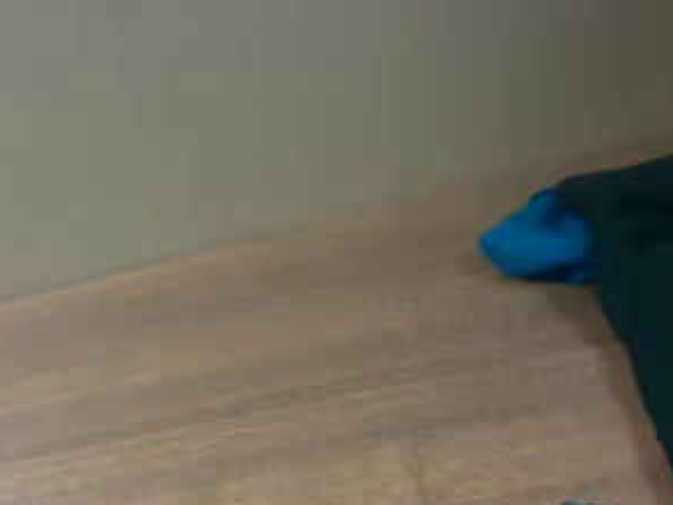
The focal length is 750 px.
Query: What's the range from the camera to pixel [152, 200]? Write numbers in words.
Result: five hundred ninety-seven millimetres
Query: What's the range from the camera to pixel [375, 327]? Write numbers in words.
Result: four hundred seventy-eight millimetres
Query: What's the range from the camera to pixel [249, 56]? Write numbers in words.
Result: five hundred fifty-eight millimetres
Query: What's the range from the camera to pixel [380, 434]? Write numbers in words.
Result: three hundred eighty-seven millimetres
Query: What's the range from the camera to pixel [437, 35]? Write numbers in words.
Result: five hundred seventy-eight millimetres
